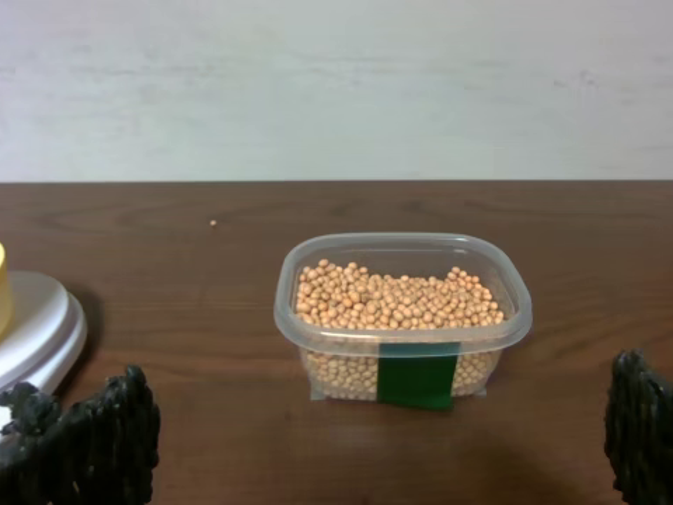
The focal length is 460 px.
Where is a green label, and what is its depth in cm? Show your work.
Pixel: (412, 378)
Edge pixels: (377, 375), (453, 375)
Apparent size = 453 − 377 = 76 px
Actual size ≈ 4.6 cm
Depth = focal length × actual size / apparent size = 460 × 4.6 / 76 = 27.8 cm
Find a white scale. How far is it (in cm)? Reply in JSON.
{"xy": [32, 355], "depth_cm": 28.6}
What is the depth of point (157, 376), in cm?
32.0
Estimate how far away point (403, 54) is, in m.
0.546
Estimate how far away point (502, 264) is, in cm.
32.2
